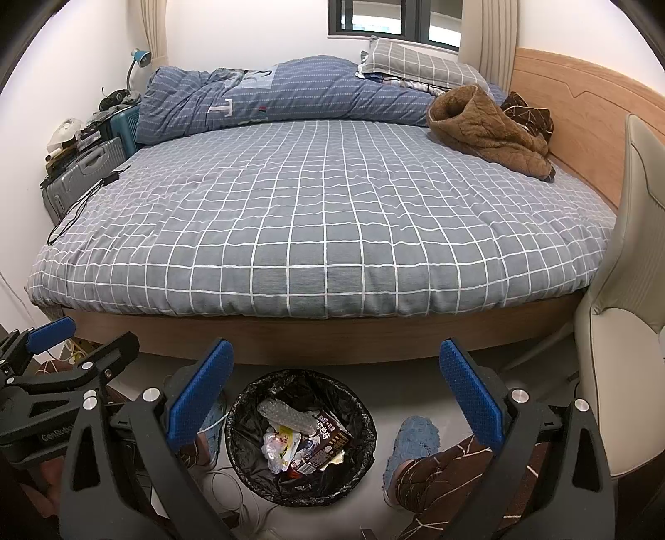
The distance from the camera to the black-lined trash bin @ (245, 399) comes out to 438mm.
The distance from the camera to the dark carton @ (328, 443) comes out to 463mm.
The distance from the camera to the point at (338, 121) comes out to 963mm.
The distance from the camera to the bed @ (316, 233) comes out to 361mm.
